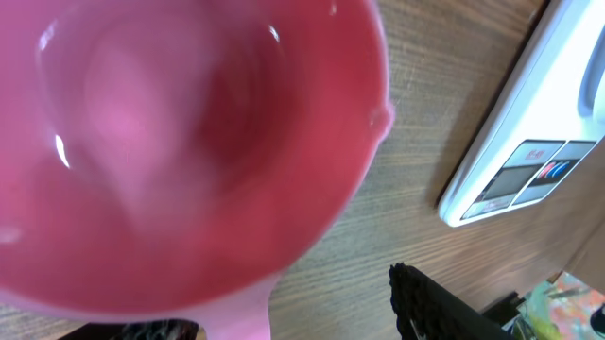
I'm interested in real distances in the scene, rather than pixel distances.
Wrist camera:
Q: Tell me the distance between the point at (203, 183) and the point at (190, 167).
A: Around 5 millimeters
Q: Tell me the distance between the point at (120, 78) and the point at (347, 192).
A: Around 55 millimeters
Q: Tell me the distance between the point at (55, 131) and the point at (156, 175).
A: Around 21 millimeters
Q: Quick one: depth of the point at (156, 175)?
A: Around 72 millimeters
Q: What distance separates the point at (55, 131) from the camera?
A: Around 60 millimeters
